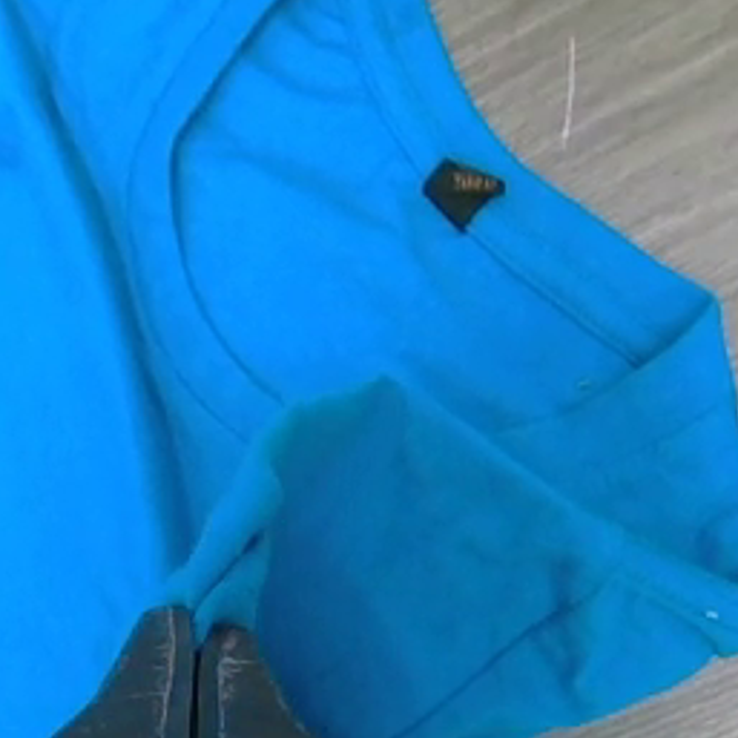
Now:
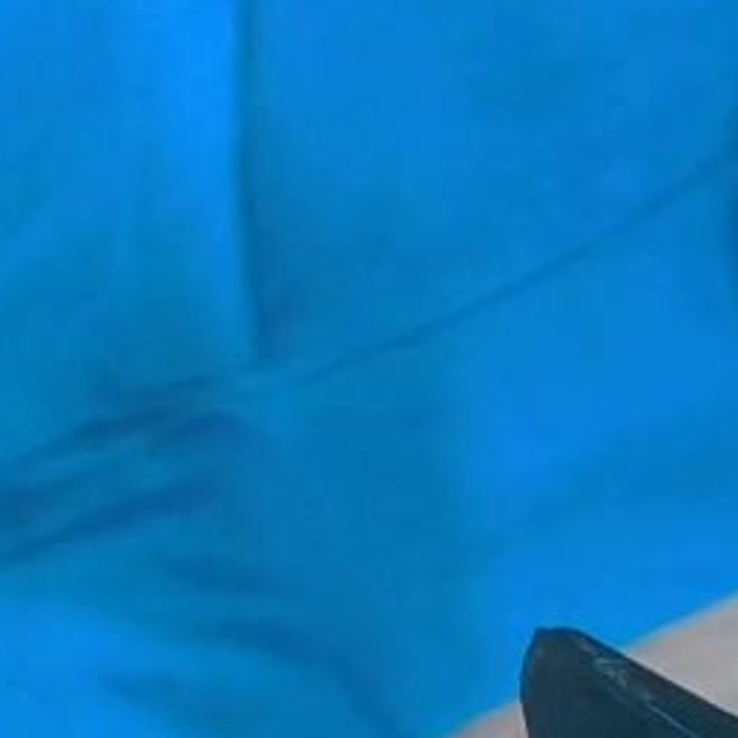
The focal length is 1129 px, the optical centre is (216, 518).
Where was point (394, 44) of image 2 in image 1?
[287, 377]
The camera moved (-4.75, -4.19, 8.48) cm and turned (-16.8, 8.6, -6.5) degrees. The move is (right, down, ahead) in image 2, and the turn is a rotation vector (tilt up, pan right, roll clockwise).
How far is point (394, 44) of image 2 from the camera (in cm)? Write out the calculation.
Match in image 1: (287, 377)
Lens distortion: small
Without the rotation = (287, 377) rotated by (16.8, -8.6, 6.5) degrees = (152, 17)
Disparity in x = 152 − 394 = -242 px
Pixels from centre = 152 − 216 = -64 px
Depth = (focal length × move right − pixels from centre × move ahead) ÷ disparity = (1129 × (-4.75) − (-64) × 8.48) ÷ (-242) = (-5362.75 − (-542.72)) ÷ (-242) = -4820.03 ÷ (-242) = 19.9 cm
